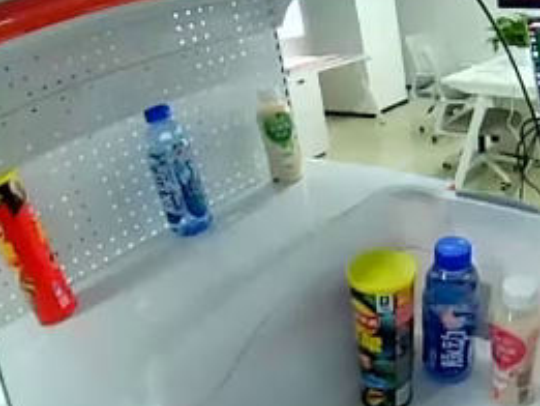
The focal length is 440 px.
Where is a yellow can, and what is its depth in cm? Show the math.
Pixel: (385, 332)
Opposite edges: (356, 331), (412, 331)
Apparent size = 412 − 356 = 56 px
Actual size ≈ 6.0 cm
Distance from the camera = focal length × actual size ÷ apparent size = 440 × 6.0 ÷ 56 = 47.1 cm
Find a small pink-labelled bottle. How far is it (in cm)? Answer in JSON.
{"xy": [516, 340], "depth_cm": 42.0}
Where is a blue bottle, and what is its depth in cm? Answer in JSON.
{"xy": [450, 309], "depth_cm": 45.8}
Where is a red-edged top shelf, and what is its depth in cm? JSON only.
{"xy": [100, 1], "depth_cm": 30.7}
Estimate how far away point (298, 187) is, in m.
0.77
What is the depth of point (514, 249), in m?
0.45
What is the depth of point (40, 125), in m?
0.54
